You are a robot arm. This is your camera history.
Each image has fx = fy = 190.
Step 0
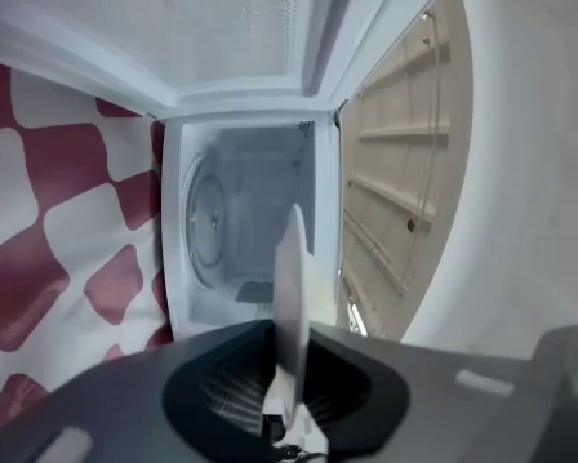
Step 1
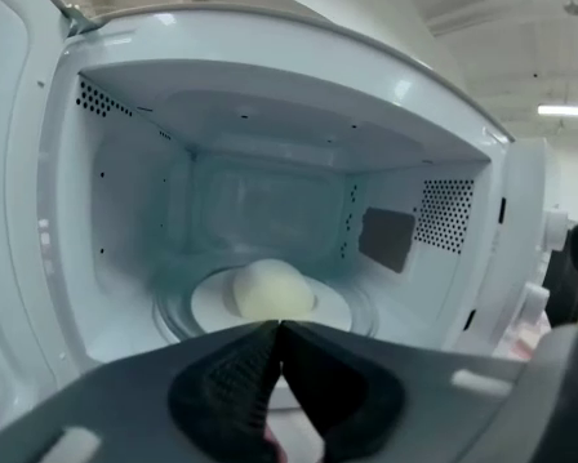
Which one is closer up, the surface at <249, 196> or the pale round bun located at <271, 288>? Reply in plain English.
The pale round bun located at <271, 288>.
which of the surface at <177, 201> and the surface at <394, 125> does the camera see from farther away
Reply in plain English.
Looks like the surface at <177, 201>.
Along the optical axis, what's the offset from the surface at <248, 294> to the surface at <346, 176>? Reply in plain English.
Around 196mm, I think.
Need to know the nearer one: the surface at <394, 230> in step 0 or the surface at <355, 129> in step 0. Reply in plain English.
Closer: the surface at <394, 230> in step 0
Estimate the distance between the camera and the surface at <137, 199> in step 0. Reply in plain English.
Estimated at 207mm.
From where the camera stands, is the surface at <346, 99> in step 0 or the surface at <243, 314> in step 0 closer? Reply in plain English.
The surface at <346, 99> in step 0.
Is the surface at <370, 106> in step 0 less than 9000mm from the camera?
yes
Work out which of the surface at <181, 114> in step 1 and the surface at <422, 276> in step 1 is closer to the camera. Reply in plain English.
Going with the surface at <181, 114> in step 1.
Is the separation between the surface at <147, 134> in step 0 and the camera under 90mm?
no
